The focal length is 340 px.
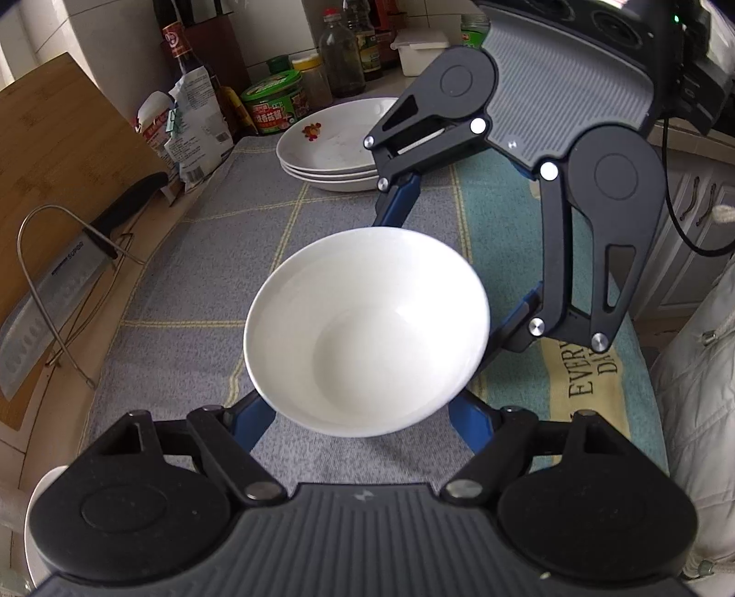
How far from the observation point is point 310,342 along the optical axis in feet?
0.57

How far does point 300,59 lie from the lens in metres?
0.46

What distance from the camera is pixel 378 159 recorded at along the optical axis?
0.17 metres

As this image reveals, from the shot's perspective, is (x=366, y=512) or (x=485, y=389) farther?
(x=485, y=389)

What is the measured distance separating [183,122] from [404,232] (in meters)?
0.41

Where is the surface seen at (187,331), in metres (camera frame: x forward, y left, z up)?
(0.263, 0.150, -0.020)

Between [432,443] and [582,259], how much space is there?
18.3 centimetres

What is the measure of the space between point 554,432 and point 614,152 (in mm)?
100

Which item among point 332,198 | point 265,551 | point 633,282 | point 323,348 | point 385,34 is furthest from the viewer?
point 385,34

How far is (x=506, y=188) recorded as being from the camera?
0.30 meters

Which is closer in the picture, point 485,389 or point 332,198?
point 485,389

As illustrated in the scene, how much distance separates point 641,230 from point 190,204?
1.551 ft

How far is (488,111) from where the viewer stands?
0.12 metres

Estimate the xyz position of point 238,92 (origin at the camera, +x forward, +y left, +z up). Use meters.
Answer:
(0.484, 0.220, 0.375)

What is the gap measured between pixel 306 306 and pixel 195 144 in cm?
38.4

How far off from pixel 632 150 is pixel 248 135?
0.55 meters

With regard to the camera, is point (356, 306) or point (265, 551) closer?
point (265, 551)

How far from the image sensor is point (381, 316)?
0.598 ft

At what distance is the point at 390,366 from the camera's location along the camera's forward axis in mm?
168

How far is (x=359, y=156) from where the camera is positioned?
0.35 m

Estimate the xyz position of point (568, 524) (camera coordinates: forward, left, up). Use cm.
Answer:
(4.5, -3.7, -3.9)

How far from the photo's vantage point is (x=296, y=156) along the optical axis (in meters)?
0.35

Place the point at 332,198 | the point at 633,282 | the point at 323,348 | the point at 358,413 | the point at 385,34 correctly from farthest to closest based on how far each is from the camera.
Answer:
the point at 385,34
the point at 332,198
the point at 323,348
the point at 358,413
the point at 633,282
